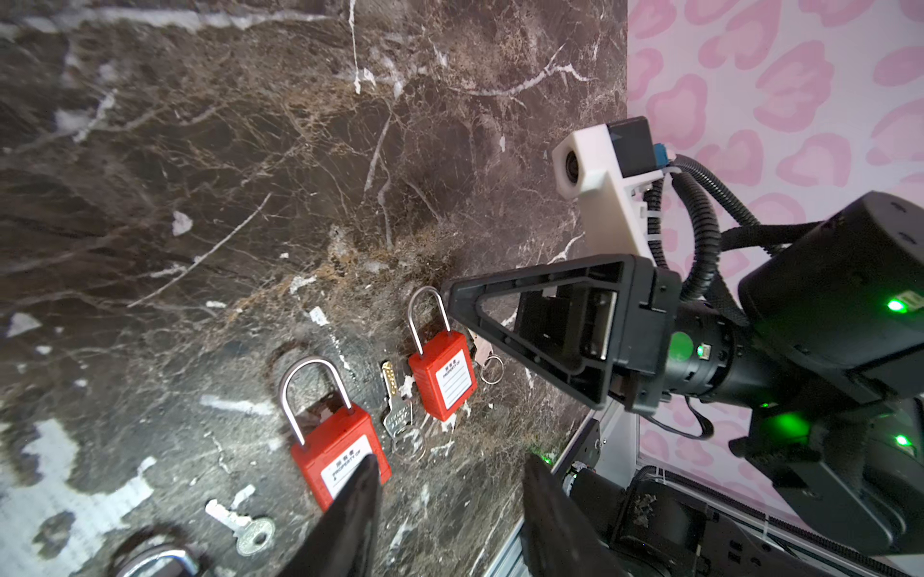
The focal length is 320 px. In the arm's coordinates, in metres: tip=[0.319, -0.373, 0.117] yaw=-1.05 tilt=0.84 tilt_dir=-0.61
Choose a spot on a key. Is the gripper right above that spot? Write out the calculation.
Key: at (255, 532)
Spot straight below the gripper: (298, 372)
Gap right in the image ≈ -0.026 m
Gap up in the image ≈ -0.071 m
Image right, in the arm's axes = (cos(yaw), sin(yaw)) = (cos(-1.05), sin(-1.05)) = (0.498, -0.867)
Image up, in the arm's axes = (-sin(yaw), cos(yaw)) = (0.867, 0.498)
Move = gap right × image right + gap up × image up = -0.026 × (0.498, -0.867) + (-0.071) × (0.867, 0.498) = (-0.075, -0.013) m
New position = tip + move = (0.319, -0.373) + (-0.075, -0.013) = (0.244, -0.386) m
Length of the move = √((-0.075)² + (-0.013)²) = 0.076 m
Lined up (within 0.02 m)? 0.076 ≥ 0.02, so no
